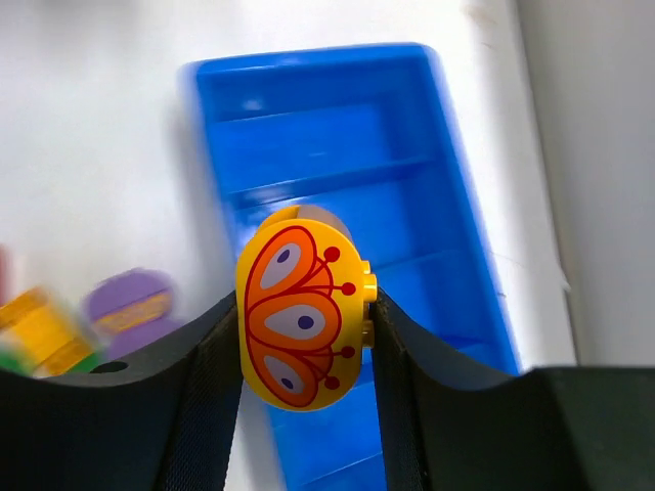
[request] What is the Euclidean distance between the yellow oval lego located at x=302, y=316 and the surface at x=596, y=142? Measure in centimeters.
[reply] 42.1
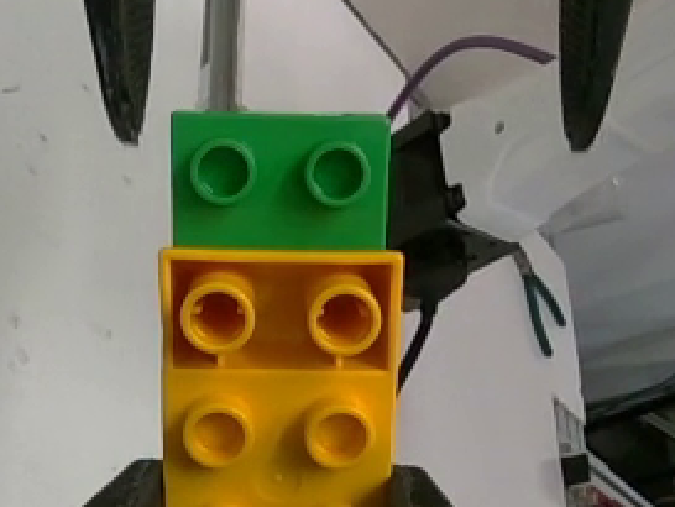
[request] What is the Euclidean distance between the green brick located at x=280, y=176 and the yellow brick located at x=278, y=409? Measure in centimeters.
[reply] 3.4
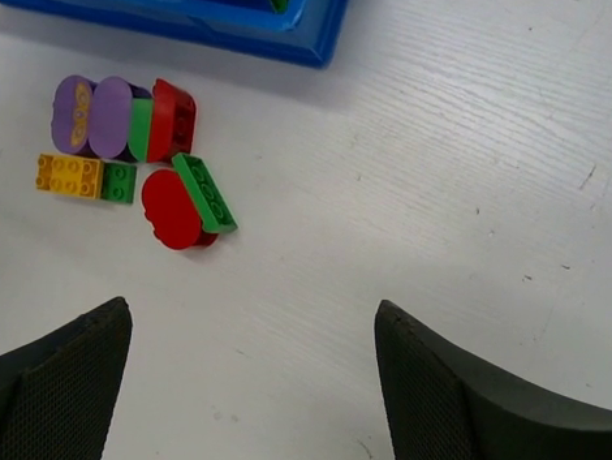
[request] What is the Euclidean distance between the green brick located at x=205, y=192 and the surface at x=606, y=5? Measure in centimeters.
[reply] 28.1
